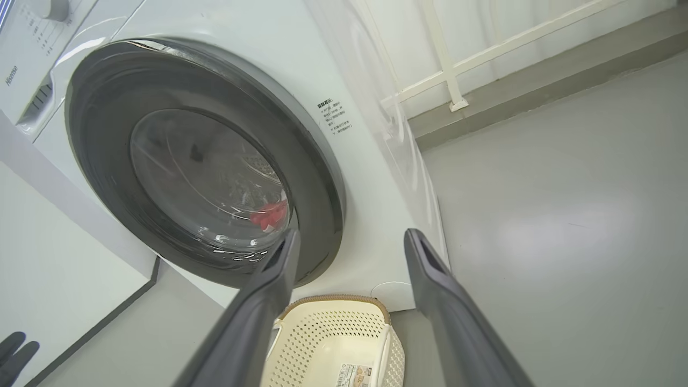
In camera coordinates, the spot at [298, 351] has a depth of 59 centimetres.
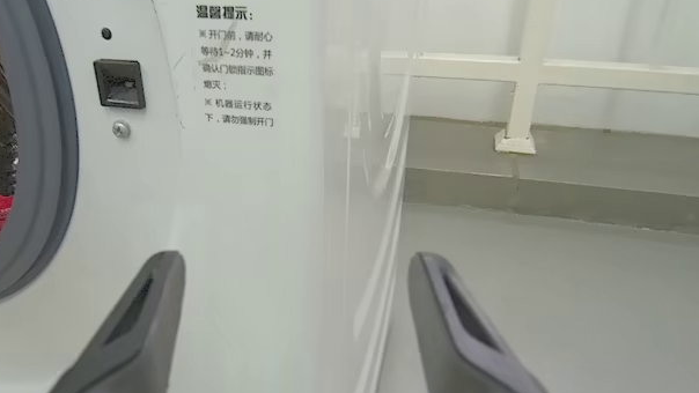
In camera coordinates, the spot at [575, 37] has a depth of 104 centimetres.
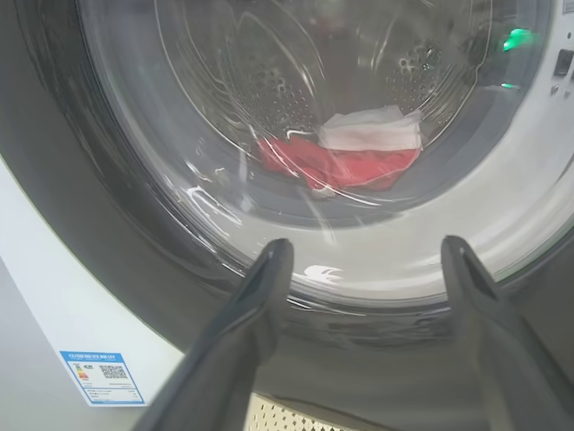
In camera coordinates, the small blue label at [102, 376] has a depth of 49 centimetres.
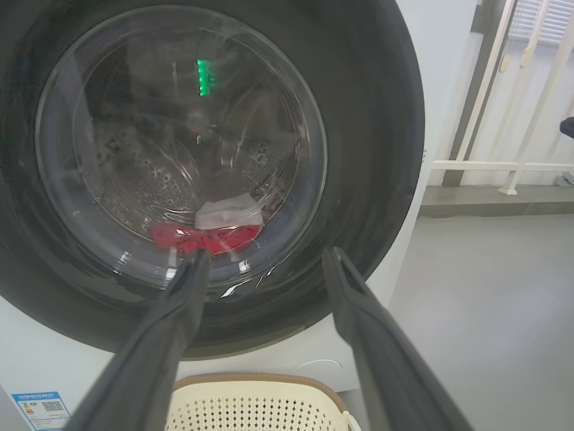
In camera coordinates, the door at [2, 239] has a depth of 26 centimetres.
